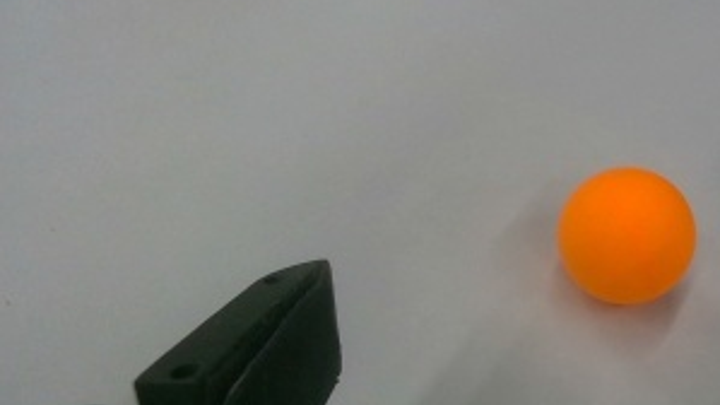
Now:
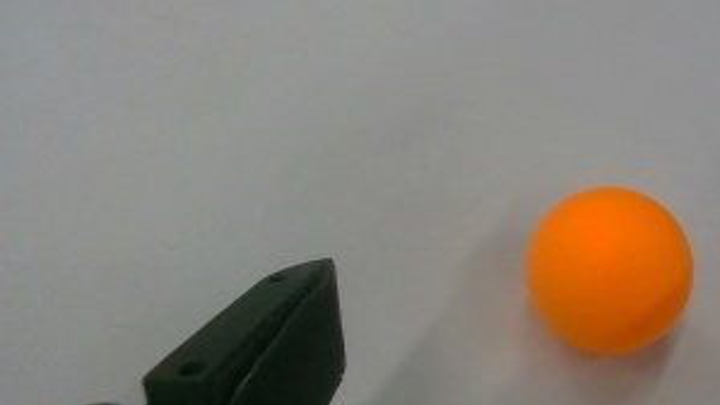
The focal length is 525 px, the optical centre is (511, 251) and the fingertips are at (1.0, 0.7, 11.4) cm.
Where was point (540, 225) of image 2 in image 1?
[569, 200]
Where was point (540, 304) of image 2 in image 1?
[569, 264]
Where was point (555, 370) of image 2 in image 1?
[579, 321]
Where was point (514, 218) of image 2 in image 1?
[542, 201]
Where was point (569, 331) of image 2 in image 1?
[593, 286]
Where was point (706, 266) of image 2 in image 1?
[710, 237]
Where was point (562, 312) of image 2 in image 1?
[587, 270]
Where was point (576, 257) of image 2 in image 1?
[600, 223]
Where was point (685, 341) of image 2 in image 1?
[691, 299]
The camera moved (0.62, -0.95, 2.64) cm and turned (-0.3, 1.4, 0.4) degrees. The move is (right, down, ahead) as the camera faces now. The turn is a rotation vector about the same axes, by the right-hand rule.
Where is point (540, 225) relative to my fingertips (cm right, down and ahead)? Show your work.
Same point in image 1: (569, 200)
Lens distortion: small
Corrected for the turn = (569, 200) rotated by (0.3, -1.4, -0.4) degrees = (556, 197)
Shift in y = 197 − 225 = -28 px
Pixels from centre = 197 − 251 = -54 px
Depth = (focal length × move down − pixels from centre × move ahead) / shift = (525 × (-0.95) − (-54) × 2.64) / (-28) = (-498.75 − (-142.56)) / (-28) = -356.19 / (-28) = 12.7 cm
Right of the camera = (x − centre x) × depth / focal length = (540 − 511) × 12.7 / 525 = 0.7 cm
Down from the camera = (y − centre y) × depth / focal length = (225 − 251) × 12.7 / 525 = -0.6 cm
Offset = (right, down, depth) − fingertips = (0.7, -0.6, 12.7) − (1.0, 0.7, 11.4) = (-0.3, -1.3, 1.3) cm
Between the fingers? no
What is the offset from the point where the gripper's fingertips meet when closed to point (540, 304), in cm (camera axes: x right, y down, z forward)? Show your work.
Same point in image 1: (569, 264)
Lens distortion: small
Corrected for the turn = (569, 264) rotated by (0.3, -1.4, -0.4) degrees = (556, 261)
Shift in y = 261 − 304 = -43 px
Pixels from centre = 261 − 251 = 10 px
Depth = (focal length × move down − pixels from centre × move ahead) / shift = (525 × (-0.95) − 10 × 2.64) / (-43) = (-498.75 − 26.4) / (-43) = -525.15 / (-43) = 12.2 cm
Right of the camera = (x − centre x) × depth / focal length = (540 − 511) × 12.2 / 525 = 0.7 cm
Down from the camera = (y − centre y) × depth / focal length = (304 − 251) × 12.2 / 525 = 1.2 cm
Offset = (right, down, depth) − fingertips = (0.7, 1.2, 12.2) − (1.0, 0.7, 11.4) = (-0.3, 0.5, 0.8) cm
Between the fingers? maybe
